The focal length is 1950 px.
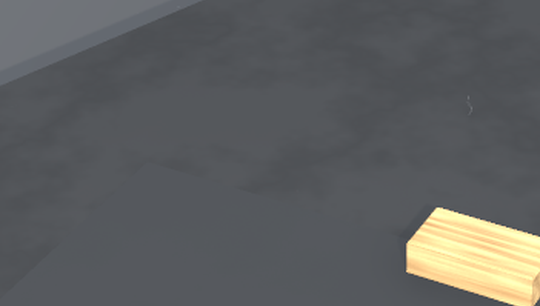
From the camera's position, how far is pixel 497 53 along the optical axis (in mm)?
825

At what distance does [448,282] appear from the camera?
68.8 centimetres

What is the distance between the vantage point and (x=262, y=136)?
0.775 meters

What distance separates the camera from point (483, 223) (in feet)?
2.282

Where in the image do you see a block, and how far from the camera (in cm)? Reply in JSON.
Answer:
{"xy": [483, 257], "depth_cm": 67.9}
